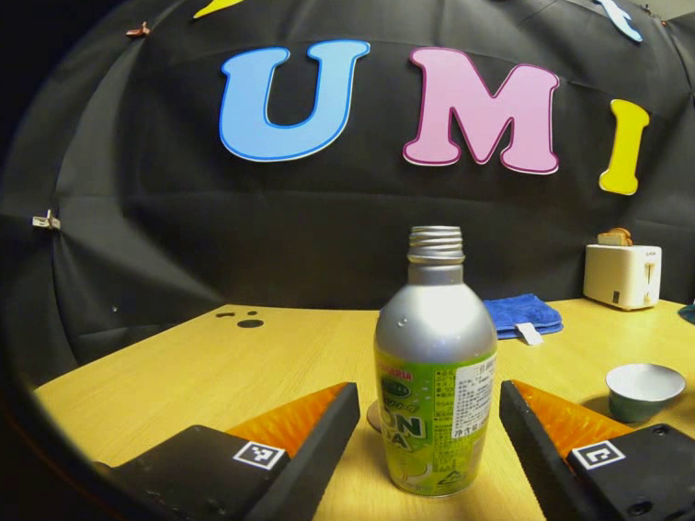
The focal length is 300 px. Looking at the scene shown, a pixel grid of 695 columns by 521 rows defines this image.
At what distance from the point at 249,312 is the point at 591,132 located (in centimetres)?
92.6

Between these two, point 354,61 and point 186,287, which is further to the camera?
point 186,287

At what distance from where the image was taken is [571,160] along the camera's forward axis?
0.503 m

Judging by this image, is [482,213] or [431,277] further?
[482,213]

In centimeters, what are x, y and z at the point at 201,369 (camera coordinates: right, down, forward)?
(-20.3, 15.6, 33.0)

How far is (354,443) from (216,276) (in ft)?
1.774

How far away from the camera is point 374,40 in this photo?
472 millimetres

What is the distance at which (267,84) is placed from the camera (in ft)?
1.682

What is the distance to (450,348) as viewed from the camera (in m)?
0.115

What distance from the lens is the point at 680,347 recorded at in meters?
0.215

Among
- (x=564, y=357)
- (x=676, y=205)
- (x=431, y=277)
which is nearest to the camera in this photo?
(x=431, y=277)

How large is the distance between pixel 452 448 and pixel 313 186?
536 millimetres

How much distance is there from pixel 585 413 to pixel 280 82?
2.320 feet

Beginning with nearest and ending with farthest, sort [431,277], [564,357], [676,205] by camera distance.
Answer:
[431,277], [564,357], [676,205]

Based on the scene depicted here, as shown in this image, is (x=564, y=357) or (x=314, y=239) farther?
(x=314, y=239)

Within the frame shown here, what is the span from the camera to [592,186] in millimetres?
509

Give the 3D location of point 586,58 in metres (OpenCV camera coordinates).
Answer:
(0.565, -0.632, 0.409)

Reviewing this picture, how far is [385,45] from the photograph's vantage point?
47.3cm

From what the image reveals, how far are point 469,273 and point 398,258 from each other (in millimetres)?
158

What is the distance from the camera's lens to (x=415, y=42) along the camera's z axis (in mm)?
463

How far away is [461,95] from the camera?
0.482m

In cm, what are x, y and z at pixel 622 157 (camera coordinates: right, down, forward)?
(68.9, -31.8, 47.9)

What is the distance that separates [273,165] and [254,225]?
14.0 centimetres
